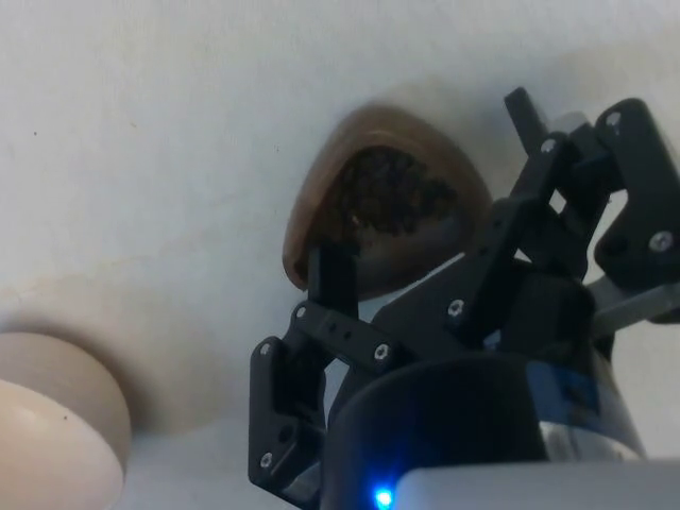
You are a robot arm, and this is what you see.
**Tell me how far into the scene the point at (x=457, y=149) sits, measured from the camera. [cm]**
Depth: 25.1 centimetres.

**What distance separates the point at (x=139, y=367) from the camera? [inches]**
Estimated at 14.1 inches.

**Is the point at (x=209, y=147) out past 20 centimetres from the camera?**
Yes

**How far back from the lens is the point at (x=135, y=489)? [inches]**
It's about 17.0 inches away.

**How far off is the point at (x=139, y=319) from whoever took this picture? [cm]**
It's about 33.6 centimetres away.

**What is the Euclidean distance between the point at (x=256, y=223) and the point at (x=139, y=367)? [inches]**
That's roughly 4.9 inches.

